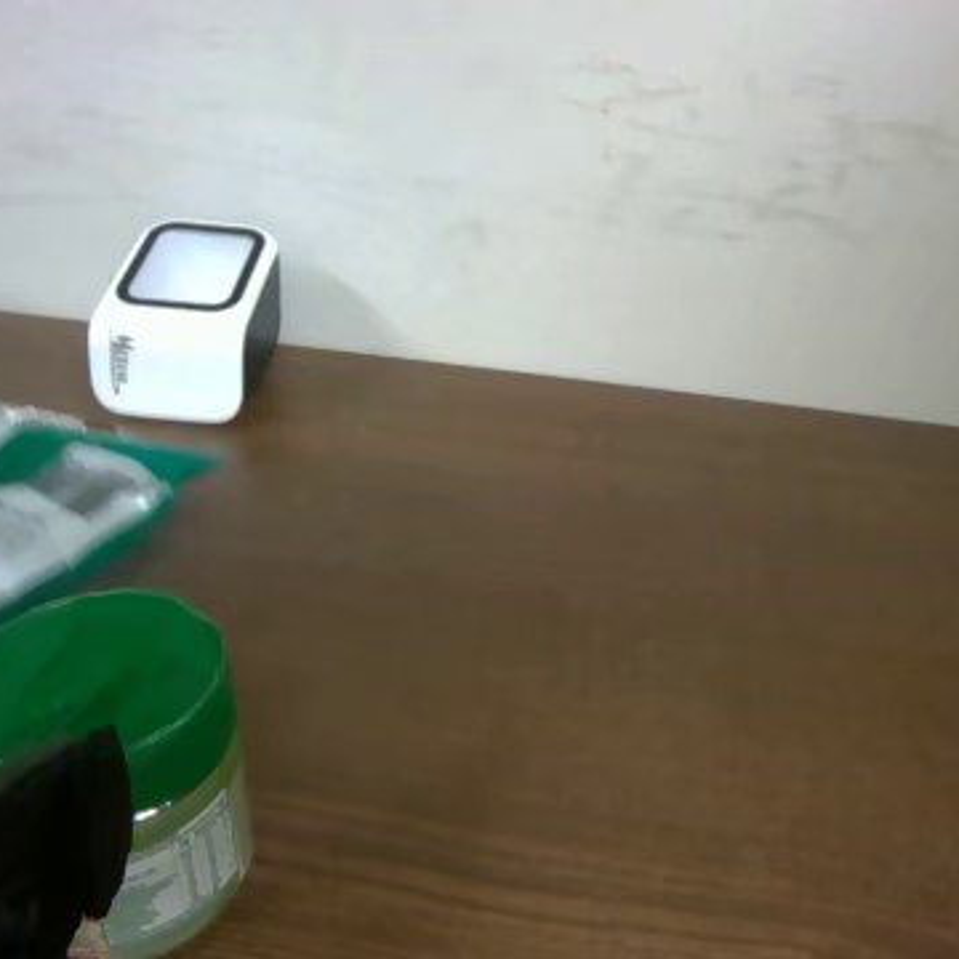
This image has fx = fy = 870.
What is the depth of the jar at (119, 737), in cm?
23.6
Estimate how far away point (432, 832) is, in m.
0.29
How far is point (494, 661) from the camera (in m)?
0.36
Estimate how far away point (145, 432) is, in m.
0.50
